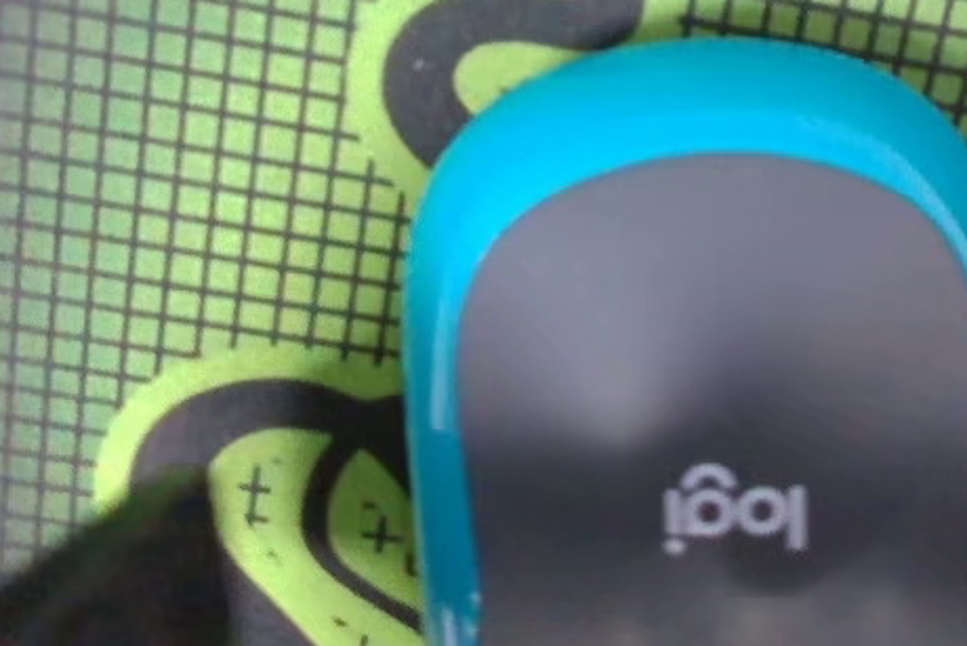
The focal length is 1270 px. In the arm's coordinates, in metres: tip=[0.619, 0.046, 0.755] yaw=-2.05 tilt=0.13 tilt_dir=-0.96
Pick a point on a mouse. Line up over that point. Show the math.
Mouse: at (711, 417)
Going straight down, the gripper lands at: (673, 546)
Gap right in the image ~ 0.001 m
Gap up in the image ~ 0.023 m
Image right, in the arm's axes = (cos(yaw), sin(yaw)) = (cos(-2.05), sin(-2.05)) = (-0.461, -0.887)
Image up, in the arm's axes = (-sin(yaw), cos(yaw)) = (0.887, -0.461)
Move = gap right * image right + gap up * image up = 0.001 * (-0.461, -0.887) + 0.023 * (0.887, -0.461) = (0.020, -0.011) m
Goal = tip + move = (0.619, 0.046) + (0.020, -0.011) = (0.639, 0.035) m
Distance to move = sqrt(0.020**2 + (-0.011)**2) = 0.023 m
Lined up before moving (within 0.02 m)? 0.023 >= 0.02, so no
